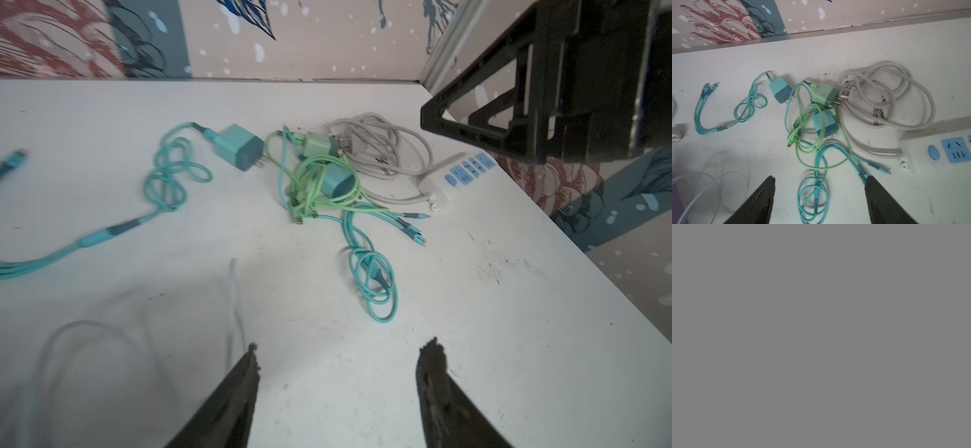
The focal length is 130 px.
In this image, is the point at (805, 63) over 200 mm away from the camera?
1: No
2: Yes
2: Yes
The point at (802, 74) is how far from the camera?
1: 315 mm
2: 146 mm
1: 315 mm
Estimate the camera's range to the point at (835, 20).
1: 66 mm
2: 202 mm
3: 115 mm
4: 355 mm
4: 355 mm
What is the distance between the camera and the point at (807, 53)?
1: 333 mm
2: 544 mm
1: 333 mm
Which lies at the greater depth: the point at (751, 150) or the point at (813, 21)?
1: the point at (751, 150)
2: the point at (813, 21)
2: the point at (813, 21)
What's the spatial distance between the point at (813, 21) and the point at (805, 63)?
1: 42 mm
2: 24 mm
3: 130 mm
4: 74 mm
3: 130 mm
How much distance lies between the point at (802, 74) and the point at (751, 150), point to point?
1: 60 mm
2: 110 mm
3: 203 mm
3: 203 mm
